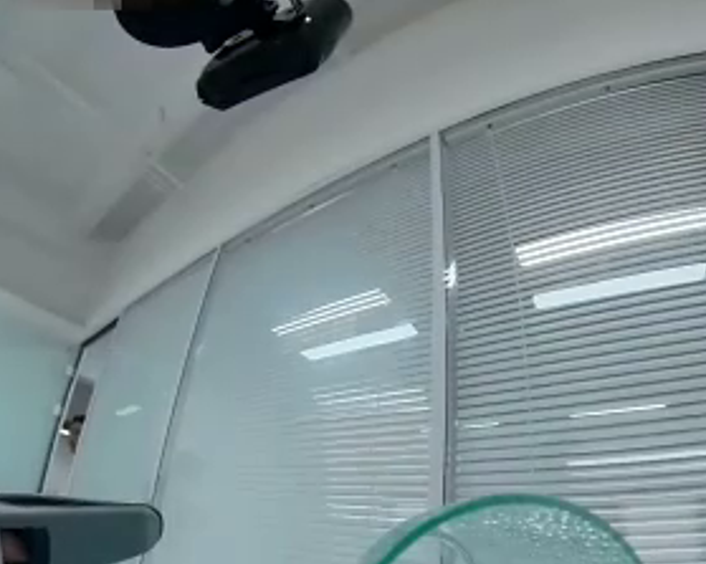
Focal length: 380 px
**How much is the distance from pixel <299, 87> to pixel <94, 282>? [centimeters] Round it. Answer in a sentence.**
That's roughly 244 centimetres.

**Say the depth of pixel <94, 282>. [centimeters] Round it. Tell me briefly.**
Maybe 324 centimetres.

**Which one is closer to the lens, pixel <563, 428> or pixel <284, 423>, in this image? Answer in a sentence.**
Pixel <563, 428> is the nearer one.

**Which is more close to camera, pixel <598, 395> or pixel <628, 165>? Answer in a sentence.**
That's pixel <598, 395>.

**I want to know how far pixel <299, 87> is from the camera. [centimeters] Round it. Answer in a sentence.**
Its depth is about 251 centimetres.

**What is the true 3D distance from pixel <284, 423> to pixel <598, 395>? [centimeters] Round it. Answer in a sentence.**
I'd say 76 centimetres.

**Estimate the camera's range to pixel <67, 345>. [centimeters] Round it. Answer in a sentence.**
Pixel <67, 345> sits about 274 centimetres away.

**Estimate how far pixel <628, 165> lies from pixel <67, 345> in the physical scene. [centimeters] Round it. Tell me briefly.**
approx 361 centimetres

